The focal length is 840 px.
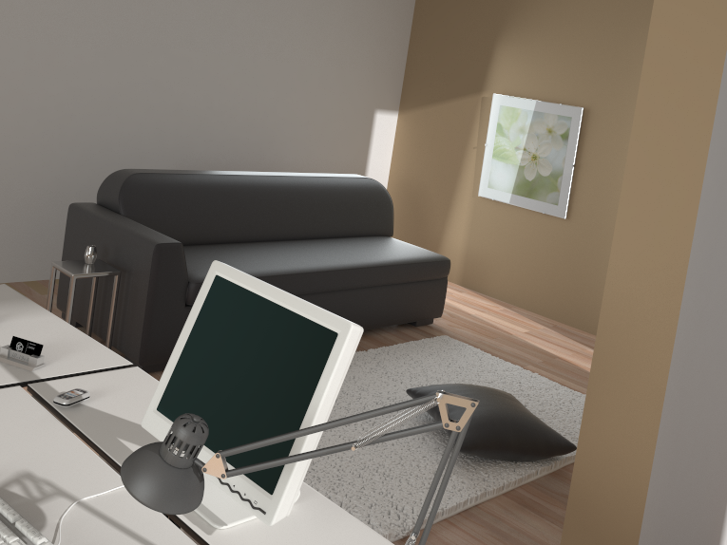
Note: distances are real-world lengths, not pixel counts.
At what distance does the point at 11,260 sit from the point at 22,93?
1016 mm

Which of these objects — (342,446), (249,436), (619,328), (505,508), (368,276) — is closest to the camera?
(342,446)

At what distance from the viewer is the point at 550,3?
5950 millimetres

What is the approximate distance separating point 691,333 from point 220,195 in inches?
121

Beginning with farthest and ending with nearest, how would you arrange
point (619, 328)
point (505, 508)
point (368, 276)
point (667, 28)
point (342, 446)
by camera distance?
point (368, 276)
point (505, 508)
point (619, 328)
point (667, 28)
point (342, 446)

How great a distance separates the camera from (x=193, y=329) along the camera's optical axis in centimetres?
189

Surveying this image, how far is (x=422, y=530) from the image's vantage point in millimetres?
3180

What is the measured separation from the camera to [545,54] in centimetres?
602

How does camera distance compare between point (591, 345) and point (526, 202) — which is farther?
point (526, 202)

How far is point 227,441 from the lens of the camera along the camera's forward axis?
68.0 inches

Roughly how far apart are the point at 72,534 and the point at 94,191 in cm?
411

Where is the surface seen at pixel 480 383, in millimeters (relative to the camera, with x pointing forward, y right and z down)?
(4605, 628, 582)

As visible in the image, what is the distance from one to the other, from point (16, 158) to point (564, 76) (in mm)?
3718

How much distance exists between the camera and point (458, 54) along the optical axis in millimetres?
6613

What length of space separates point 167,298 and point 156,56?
208cm

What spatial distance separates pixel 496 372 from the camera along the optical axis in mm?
4798

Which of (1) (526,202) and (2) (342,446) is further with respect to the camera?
(1) (526,202)

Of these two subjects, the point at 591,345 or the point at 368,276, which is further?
the point at 591,345

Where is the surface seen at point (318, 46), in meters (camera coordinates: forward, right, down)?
(6.33, -0.35, -1.74)

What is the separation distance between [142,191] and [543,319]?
3.05m

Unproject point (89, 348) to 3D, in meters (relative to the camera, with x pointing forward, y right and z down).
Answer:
(2.49, -0.78, 0.21)

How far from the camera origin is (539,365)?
5.14 m

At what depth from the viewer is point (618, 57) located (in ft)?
18.4
